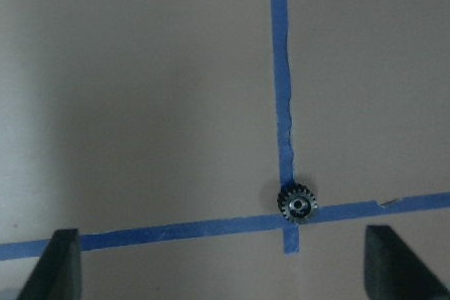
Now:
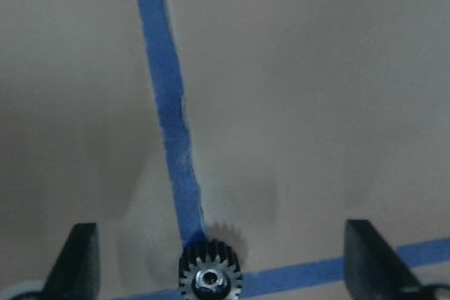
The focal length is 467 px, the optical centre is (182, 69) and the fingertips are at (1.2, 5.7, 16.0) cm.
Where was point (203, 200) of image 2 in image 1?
[295, 160]
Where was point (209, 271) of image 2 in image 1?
[298, 200]
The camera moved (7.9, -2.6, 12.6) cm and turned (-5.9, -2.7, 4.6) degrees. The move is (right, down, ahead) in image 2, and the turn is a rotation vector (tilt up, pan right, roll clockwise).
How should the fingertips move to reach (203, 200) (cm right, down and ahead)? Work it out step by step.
Same point in image 1: (295, 160)
Lens distortion: small
With the camera's turn undone = (295, 160) rotated by (5.9, 2.7, -4.6) degrees = (322, 102)
Disparity in x = 322 - 203 = 119 px
Pixels from centre = 322 - 182 = 140 px
Depth = (focal length · move right - pixels from centre · move ahead) / disparity = (467 · 7.9 - 140 · 12.6) / 119 = (3689.3 - 1764) / 119 = 1925.3 / 119 = 16.2 cm
Right of the camera = (x - centre x) · depth / focal length = (203 - 182) · 16.2 / 467 = 0.7 cm
Down from the camera = (y - centre y) · depth / focal length = (200 - 69) · 16.2 / 467 = 4.5 cm
Offset = (right, down, depth) - fingertips = (0.7, 4.5, 16.2) - (1.2, 5.7, 16.0) = (-0.5, -1.2, 0.2) cm
Would closing now pinch that exact spot? maybe
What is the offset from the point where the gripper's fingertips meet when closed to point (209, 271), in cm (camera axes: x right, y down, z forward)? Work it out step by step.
Same point in image 1: (298, 200)
Lens distortion: small
With the camera's turn undone = (298, 200) rotated by (5.9, 2.7, -4.6) degrees = (327, 140)
Disparity in y = 140 - 271 = -131 px
Pixels from centre = 140 - 69 = 71 px
Depth = (focal length · move down - pixels from centre · move ahead) / disparity = (467 · (-2.6) - 71 · 12.6) / (-131) = (-1214.2 - 894.6) / (-131) = -2108.8 / (-131) = 16.1 cm
Right of the camera = (x - centre x) · depth / focal length = (209 - 182) · 16.1 / 467 = 0.9 cm
Down from the camera = (y - centre y) · depth / focal length = (271 - 69) · 16.1 / 467 = 7.0 cm
Offset = (right, down, depth) - fingertips = (0.9, 7.0, 16.1) - (1.2, 5.7, 16.0) = (-0.3, 1.3, 0.1) cm
Would closing now pinch that exact spot? maybe
